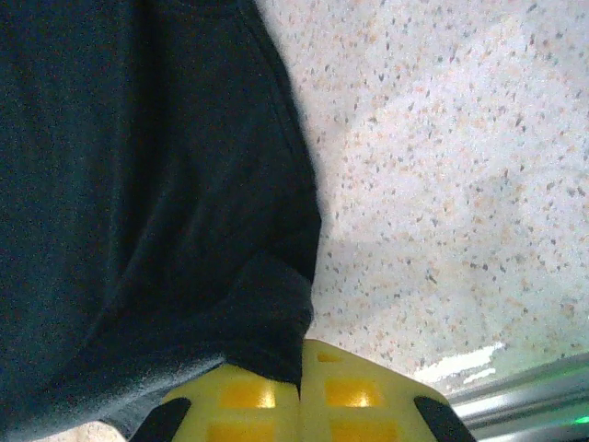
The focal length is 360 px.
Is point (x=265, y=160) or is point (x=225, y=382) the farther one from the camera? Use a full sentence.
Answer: Of point (x=265, y=160) and point (x=225, y=382), the one with the larger depth is point (x=265, y=160).
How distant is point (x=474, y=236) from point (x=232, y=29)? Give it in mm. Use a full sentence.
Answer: In the real scene, point (x=232, y=29) and point (x=474, y=236) are separated by 195 millimeters, point to point.
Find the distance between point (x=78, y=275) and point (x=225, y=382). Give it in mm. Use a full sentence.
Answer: The segment joining point (x=78, y=275) and point (x=225, y=382) has a length of 270 millimeters.
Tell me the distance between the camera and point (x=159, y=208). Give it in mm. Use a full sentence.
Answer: Point (x=159, y=208) has a depth from the camera of 253 millimeters.
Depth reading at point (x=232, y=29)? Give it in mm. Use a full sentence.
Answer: The distance from the camera to point (x=232, y=29) comes out to 235 millimeters.
